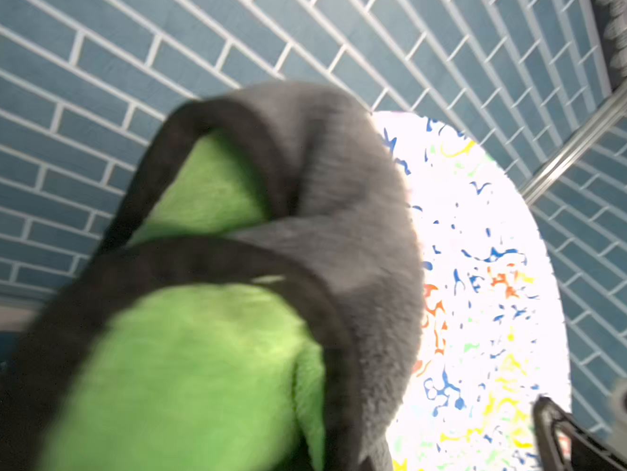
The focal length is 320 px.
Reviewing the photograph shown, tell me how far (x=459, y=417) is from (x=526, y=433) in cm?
5.8

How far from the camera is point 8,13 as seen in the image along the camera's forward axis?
0.33 metres

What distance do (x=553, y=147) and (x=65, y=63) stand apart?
0.89 metres

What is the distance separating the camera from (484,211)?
0.543 ft

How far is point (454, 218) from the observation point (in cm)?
15.8

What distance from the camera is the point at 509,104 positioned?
1.955 feet

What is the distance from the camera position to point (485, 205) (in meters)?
0.17

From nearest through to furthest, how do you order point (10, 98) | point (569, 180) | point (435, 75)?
point (10, 98)
point (435, 75)
point (569, 180)

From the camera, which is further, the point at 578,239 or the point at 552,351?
the point at 578,239

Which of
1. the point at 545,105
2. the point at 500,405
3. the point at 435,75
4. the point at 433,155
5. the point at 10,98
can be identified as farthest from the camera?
the point at 545,105

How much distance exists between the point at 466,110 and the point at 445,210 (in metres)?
0.51

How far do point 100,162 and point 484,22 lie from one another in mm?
584

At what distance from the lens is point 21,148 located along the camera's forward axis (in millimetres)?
393

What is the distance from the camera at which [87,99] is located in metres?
0.39

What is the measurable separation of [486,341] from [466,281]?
37mm

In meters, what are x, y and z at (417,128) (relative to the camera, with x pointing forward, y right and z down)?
(0.140, 0.047, -0.044)

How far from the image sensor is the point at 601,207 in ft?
2.08

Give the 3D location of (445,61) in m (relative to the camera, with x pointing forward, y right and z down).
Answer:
(0.507, 0.212, -0.259)

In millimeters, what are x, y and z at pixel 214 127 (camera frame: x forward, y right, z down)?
(72, -21, -22)

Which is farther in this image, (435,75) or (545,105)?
(545,105)

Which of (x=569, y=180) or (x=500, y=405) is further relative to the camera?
(x=569, y=180)

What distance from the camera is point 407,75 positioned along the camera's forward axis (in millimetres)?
502

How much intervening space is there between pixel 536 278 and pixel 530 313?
2.0 centimetres
